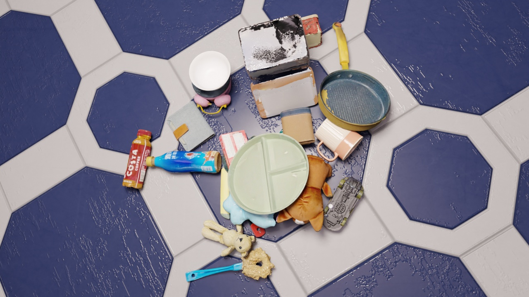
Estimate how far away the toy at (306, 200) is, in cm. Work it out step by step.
Edges: (318, 156), (296, 223)
Physical size ~ 18.9 cm
Size in pixels = sqrt((318 - 296)**2 + (223 - 156)**2) = 71 px
Focal length ~ 380 px
Depth = focal length * physical size / size in pixels = 380 * 18.9 / 71 = 101.2 cm
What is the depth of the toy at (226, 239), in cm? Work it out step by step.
Edges: (201, 232), (255, 240)
Physical size ~ 15.1 cm
Size in pixels = sqrt((255 - 201)**2 + (240 - 232)**2) = 55 px
Depth = focal length * physical size / size in pixels = 380 * 15.1 / 55 = 104.3 cm
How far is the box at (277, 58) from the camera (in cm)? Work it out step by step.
Edges: (267, 21), (289, 110)
Physical size ~ 25.3 cm
Size in pixels = sqrt((289 - 267)**2 + (110 - 21)**2) = 92 px
Depth = focal length * physical size / size in pixels = 380 * 25.3 / 92 = 104.5 cm
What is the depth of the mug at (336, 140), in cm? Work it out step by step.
Edges: (315, 131), (354, 149)
Physical size ~ 11.9 cm
Size in pixels = sqrt((354 - 315)**2 + (149 - 131)**2) = 43 px
Depth = focal length * physical size / size in pixels = 380 * 11.9 / 43 = 105.2 cm
